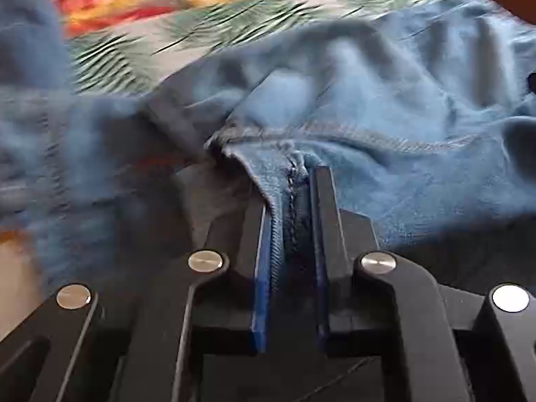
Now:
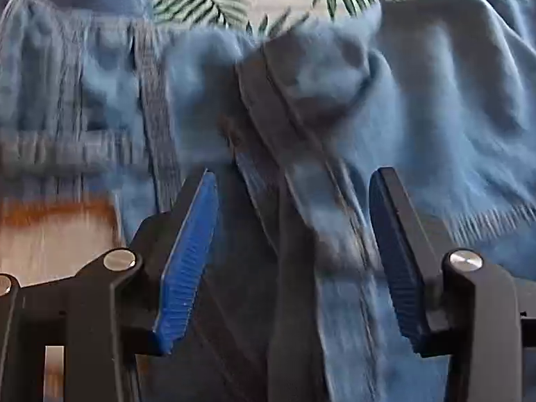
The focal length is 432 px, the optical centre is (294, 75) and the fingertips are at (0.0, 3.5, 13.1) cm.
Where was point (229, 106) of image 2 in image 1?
[125, 153]
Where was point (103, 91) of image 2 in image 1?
[20, 149]
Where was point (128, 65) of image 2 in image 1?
[40, 128]
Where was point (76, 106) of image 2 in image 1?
[0, 161]
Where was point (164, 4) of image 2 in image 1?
[89, 72]
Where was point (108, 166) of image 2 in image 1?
[27, 205]
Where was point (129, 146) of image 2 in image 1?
[43, 189]
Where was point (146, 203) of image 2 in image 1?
[58, 232]
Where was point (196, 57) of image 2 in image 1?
[95, 118]
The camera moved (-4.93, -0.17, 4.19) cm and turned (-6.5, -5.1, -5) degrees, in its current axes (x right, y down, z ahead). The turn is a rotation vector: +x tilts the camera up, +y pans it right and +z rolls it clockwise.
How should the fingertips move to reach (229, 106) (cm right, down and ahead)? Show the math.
Match in image 1: (125, 153)
Lens distortion: too large to triangulate
Depth by eye ≈ 18.3 cm
Right of the camera = (x - centre x) × depth / focal length = (229 - 294) × 18.3 / 432 = -2.8 cm
Down from the camera = (y - centre y) × depth / focal length = (106 - 75) × 18.3 / 432 = 1.3 cm
From the fingertips = (right, down, depth) - fingertips = (-2.8, 1.3, 18.3) - (0.0, 3.5, 13.1) = (-2.8, -2.2, 5.2) cm
Would closing now pinch that exact spot? no
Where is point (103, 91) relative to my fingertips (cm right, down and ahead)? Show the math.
Match in image 1: (20, 149)
Lens distortion: too large to triangulate
Depth by eye ≈ 15.4 cm
Right of the camera ≈ -7.3 cm
Down from the camera ≈ 0.6 cm
From the fingertips = (right, down, depth) - fingertips = (-7.3, 0.6, 15.4) - (0.0, 3.5, 13.1) = (-7.3, -2.9, 2.3) cm
Would closing now pinch that exact spot? no
